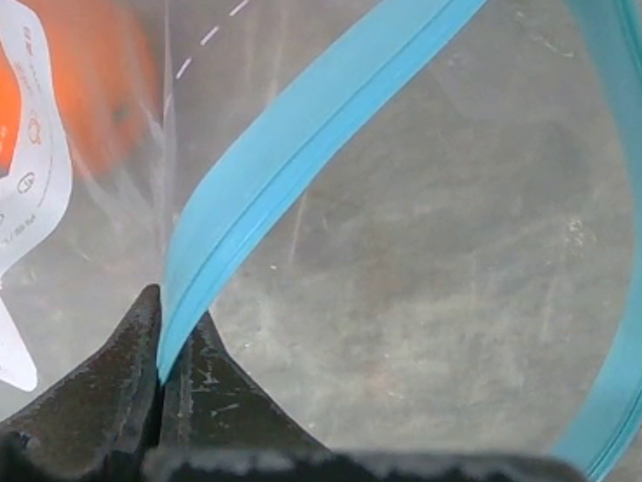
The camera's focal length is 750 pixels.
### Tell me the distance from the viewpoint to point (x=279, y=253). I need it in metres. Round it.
0.32

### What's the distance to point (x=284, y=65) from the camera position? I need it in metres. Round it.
0.30

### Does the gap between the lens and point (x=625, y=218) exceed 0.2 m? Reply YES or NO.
YES

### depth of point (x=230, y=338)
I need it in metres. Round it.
0.33

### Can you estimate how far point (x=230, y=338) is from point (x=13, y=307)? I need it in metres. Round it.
0.11

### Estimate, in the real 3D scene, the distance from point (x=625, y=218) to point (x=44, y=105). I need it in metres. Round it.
0.24

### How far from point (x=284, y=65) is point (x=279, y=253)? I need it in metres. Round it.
0.08

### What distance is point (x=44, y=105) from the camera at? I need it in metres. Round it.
0.31

